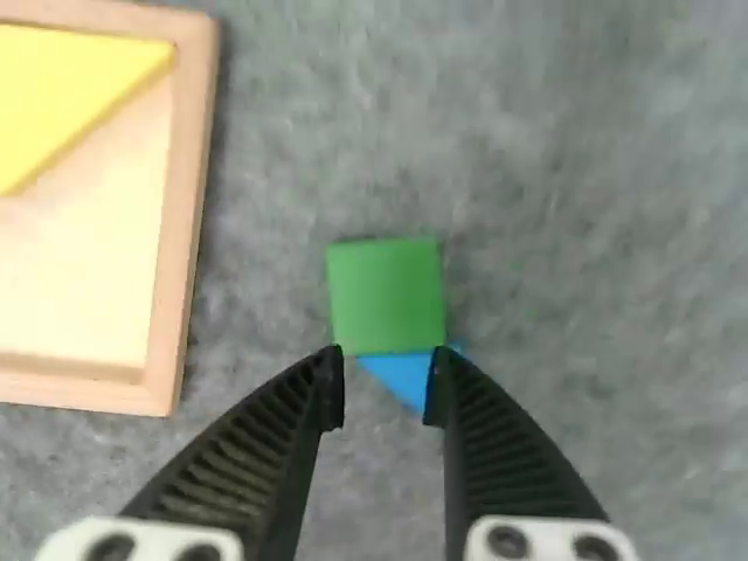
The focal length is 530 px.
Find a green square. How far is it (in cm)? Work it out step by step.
Pixel: (386, 295)
Endpoints: (382, 239), (390, 352)
Apparent size = √((390 − 382)² + (352 − 239)²) = 113 px
Physical size ≈ 3.6 cm
Distance from the camera = focal length × physical size ÷ apparent size = 530 × 3.6 ÷ 113 = 16.9 cm
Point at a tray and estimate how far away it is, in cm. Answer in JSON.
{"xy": [181, 233], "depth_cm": 16.3}
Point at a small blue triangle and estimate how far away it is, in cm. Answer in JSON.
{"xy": [399, 374], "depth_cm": 17.1}
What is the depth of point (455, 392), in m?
0.113
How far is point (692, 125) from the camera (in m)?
0.185
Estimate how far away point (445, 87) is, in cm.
17.5
